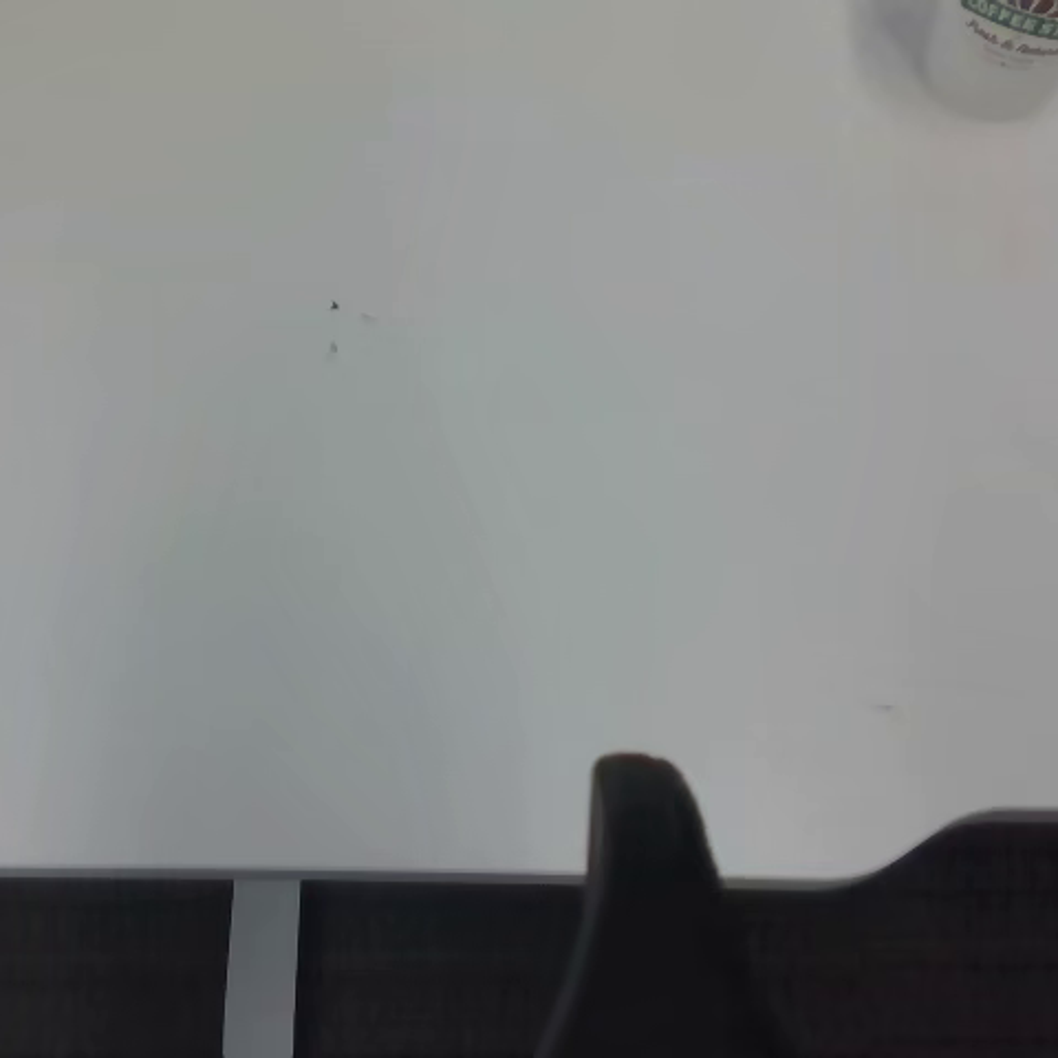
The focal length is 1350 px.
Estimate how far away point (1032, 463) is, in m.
0.54
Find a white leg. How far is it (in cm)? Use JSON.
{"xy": [263, 959], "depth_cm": 120.6}
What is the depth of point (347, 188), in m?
0.60
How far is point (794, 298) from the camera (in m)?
0.57
